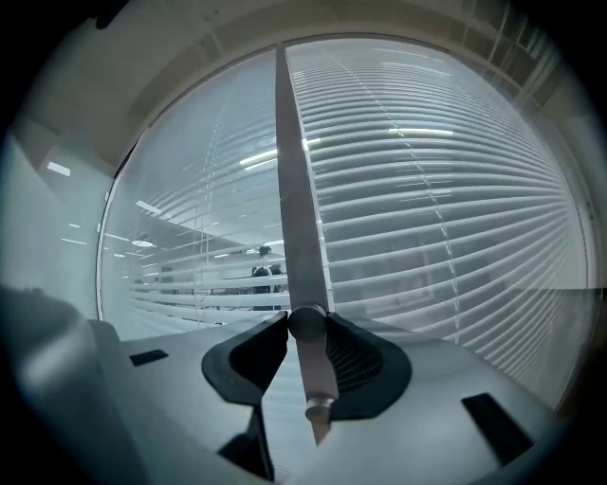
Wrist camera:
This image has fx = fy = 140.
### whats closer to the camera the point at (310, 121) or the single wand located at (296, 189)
The single wand located at (296, 189)

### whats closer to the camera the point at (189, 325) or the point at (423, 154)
The point at (423, 154)

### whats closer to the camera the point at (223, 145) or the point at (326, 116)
The point at (326, 116)

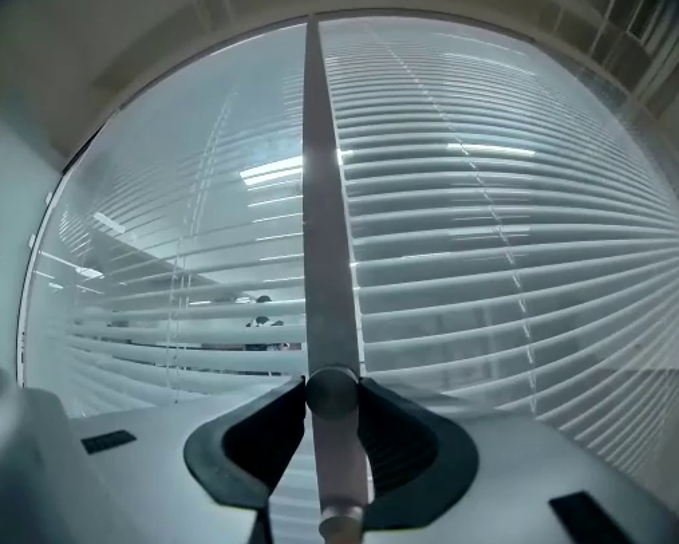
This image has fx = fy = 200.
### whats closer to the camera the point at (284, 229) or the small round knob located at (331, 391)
The small round knob located at (331, 391)

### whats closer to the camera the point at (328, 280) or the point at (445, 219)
The point at (328, 280)

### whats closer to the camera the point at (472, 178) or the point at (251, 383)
The point at (251, 383)

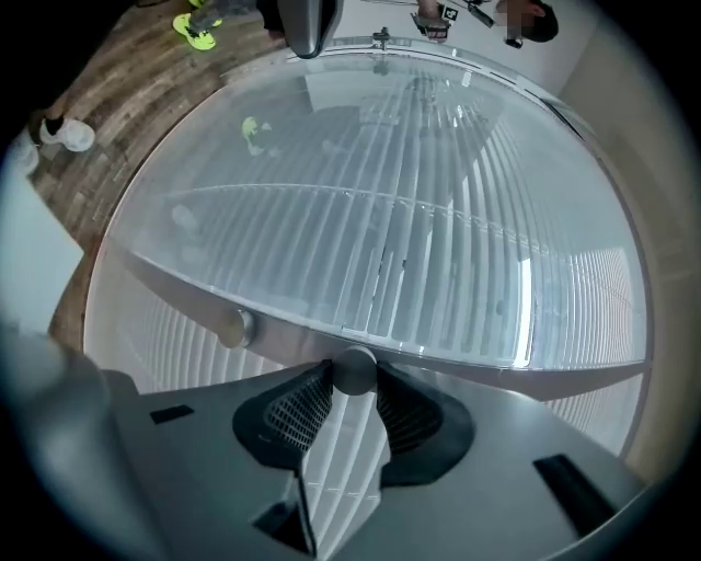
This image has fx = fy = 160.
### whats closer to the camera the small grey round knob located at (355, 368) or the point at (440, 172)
The small grey round knob located at (355, 368)

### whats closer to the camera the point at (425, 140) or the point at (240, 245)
The point at (240, 245)

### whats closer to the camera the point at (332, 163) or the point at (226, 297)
The point at (226, 297)

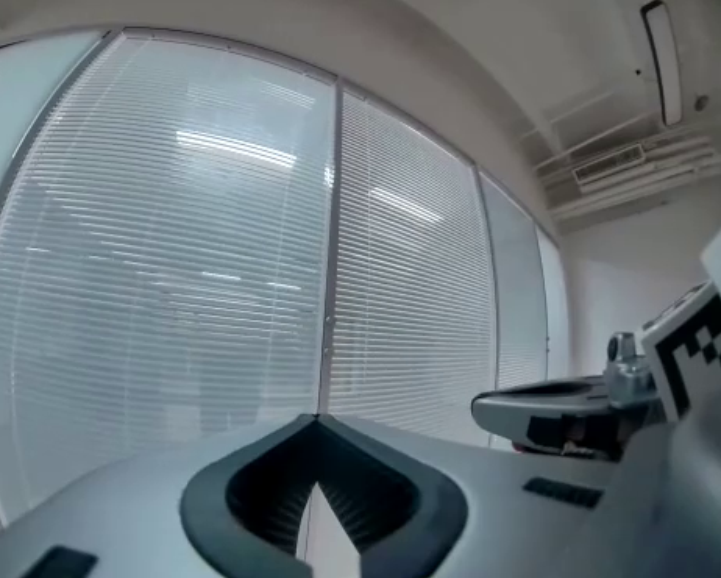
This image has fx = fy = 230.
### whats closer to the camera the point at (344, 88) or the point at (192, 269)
The point at (192, 269)

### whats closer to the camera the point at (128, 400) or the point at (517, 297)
The point at (128, 400)

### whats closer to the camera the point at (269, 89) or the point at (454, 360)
The point at (269, 89)

